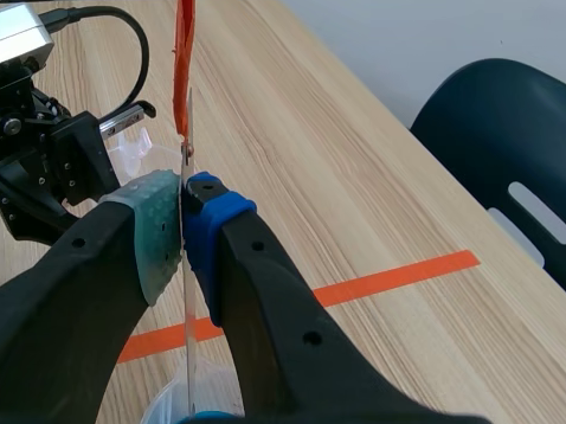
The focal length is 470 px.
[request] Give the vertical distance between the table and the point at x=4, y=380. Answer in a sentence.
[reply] Its height is 29.8 centimeters.
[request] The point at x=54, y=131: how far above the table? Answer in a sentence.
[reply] Its height is 19.5 centimeters.
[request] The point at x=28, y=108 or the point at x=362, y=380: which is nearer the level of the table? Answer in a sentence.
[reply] The point at x=28, y=108 is lower.
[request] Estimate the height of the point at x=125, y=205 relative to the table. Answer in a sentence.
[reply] Its height is 28.5 centimeters.
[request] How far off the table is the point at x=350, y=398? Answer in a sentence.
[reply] It's 30.5 centimeters up.
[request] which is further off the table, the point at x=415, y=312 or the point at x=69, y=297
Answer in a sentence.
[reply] The point at x=69, y=297 is higher.
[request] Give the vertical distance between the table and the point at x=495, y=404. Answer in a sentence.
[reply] It's 0.0 centimeters up.
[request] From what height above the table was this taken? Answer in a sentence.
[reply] It's 36.2 centimeters up.
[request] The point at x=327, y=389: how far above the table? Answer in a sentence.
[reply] Its height is 30.4 centimeters.
